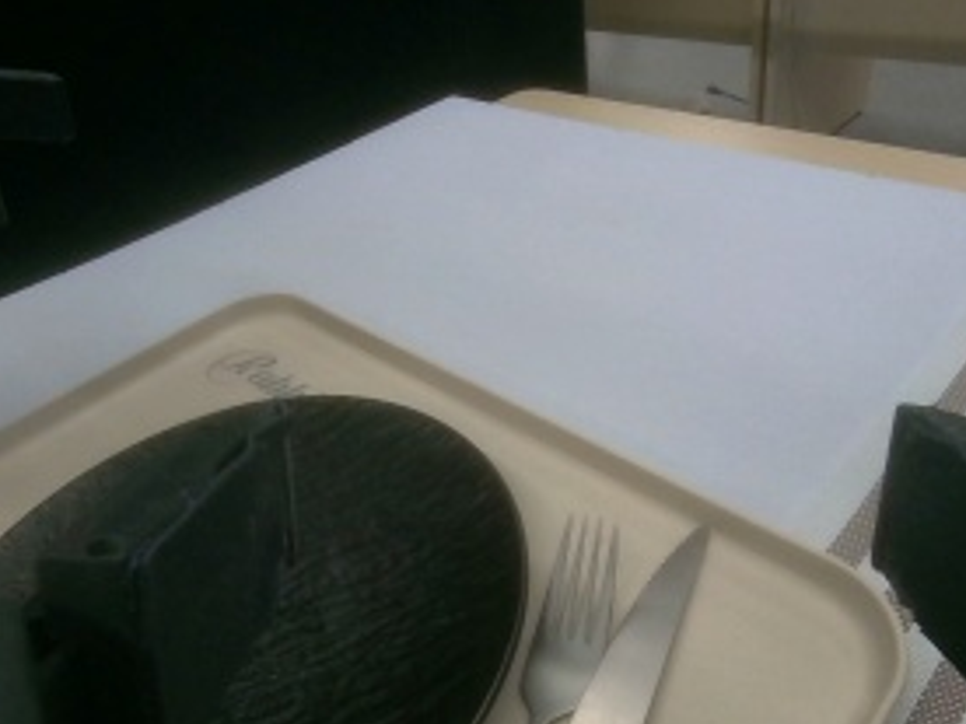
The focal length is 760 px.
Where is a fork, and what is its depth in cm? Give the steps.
Pixel: (561, 627)
Edge pixels: (530, 658), (591, 674)
Apparent size = √((591 − 530)² + (674 − 658)²) = 63 px
Real size ≈ 2.0 cm
Distance = focal length × real size ÷ apparent size = 760 × 2.0 ÷ 63 = 24.1 cm
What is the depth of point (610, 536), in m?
0.280
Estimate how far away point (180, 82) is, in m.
0.988
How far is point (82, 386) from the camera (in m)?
0.386
